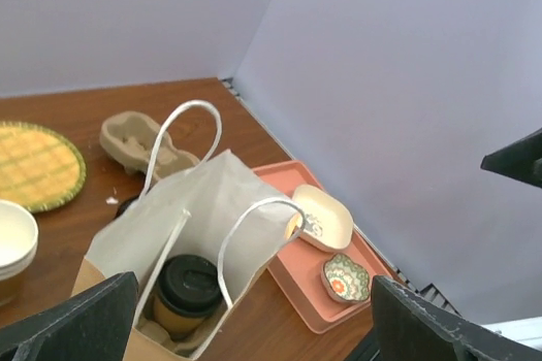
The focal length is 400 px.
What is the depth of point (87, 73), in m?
0.773
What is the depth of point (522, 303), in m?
0.807
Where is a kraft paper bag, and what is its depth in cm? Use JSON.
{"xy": [216, 211], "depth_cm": 49.4}
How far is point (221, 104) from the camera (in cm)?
97.7
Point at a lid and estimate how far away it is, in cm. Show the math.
Position in the image: (188, 276)
Endpoints: (161, 290), (217, 280)
Apparent size = √((217 - 161)² + (290 - 280)²) = 57 px
Actual size ≈ 6.9 cm
Depth = focal length · actual size / apparent size = 400 · 6.9 / 57 = 48.4 cm
